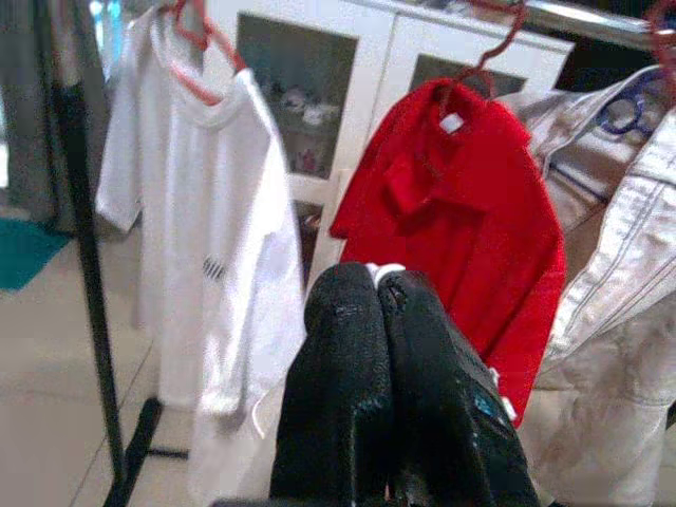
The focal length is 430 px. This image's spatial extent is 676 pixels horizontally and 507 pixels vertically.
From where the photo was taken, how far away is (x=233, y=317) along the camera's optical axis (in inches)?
15.20

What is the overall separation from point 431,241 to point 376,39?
1.822 ft

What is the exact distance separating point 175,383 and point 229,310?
0.306 m

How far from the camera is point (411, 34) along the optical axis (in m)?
0.855

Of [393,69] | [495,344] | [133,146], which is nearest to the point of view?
[495,344]

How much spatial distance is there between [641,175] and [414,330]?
0.459 meters

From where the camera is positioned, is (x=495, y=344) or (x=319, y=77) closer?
(x=495, y=344)

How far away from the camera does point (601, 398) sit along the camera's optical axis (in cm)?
53.4

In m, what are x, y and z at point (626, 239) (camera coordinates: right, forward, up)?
(0.287, 0.431, 0.016)

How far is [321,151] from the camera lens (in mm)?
1025

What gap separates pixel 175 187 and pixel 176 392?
0.314m

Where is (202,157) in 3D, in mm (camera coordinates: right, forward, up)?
(-149, 454, 103)

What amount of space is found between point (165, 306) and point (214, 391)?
8.00 inches

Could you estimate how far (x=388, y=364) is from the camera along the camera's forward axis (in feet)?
0.214

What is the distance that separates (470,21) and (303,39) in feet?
1.094

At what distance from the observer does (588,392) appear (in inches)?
21.96

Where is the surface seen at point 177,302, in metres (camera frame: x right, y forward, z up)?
(-0.214, 0.556, -0.062)

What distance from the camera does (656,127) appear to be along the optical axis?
43.6cm

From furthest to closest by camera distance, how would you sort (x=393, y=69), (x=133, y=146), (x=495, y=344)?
(x=393, y=69) → (x=133, y=146) → (x=495, y=344)

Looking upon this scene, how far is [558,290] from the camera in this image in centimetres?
37.0

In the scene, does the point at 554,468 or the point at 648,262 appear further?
the point at 554,468

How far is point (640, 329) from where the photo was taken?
0.483 meters

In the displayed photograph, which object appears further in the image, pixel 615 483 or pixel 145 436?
pixel 145 436
